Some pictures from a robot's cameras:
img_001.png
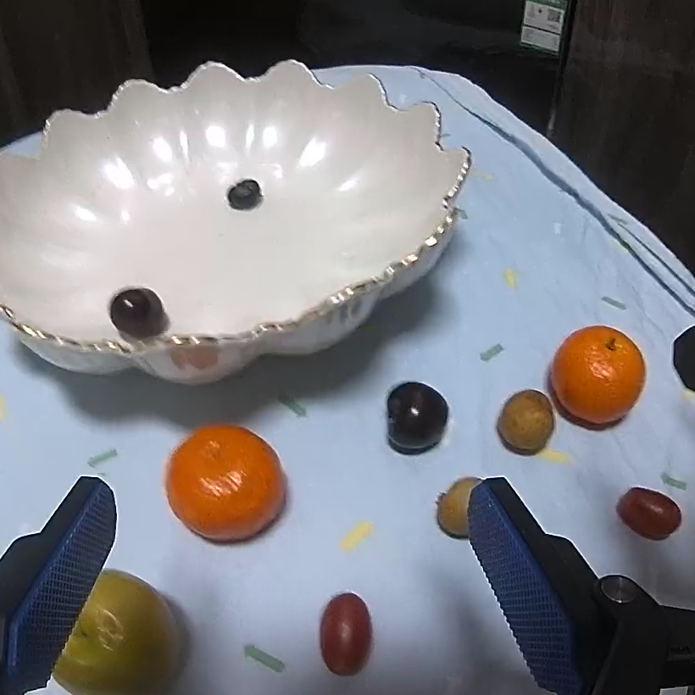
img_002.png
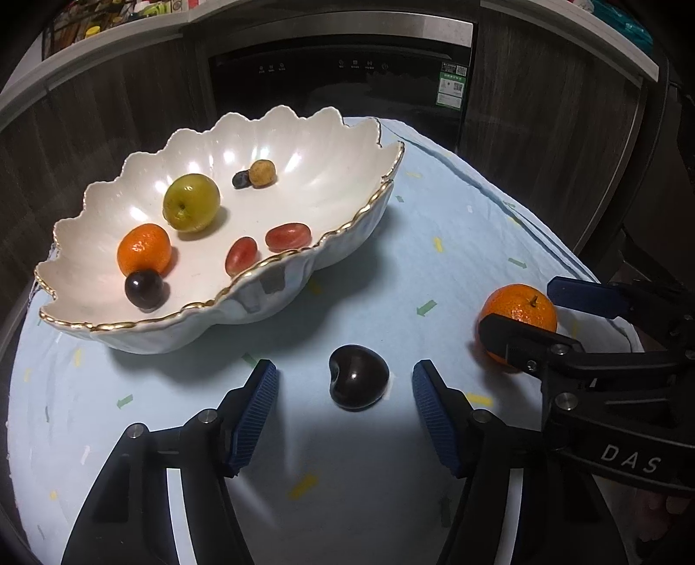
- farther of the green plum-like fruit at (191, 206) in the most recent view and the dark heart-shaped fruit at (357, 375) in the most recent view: the green plum-like fruit
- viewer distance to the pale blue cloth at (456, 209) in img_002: 21.1 cm
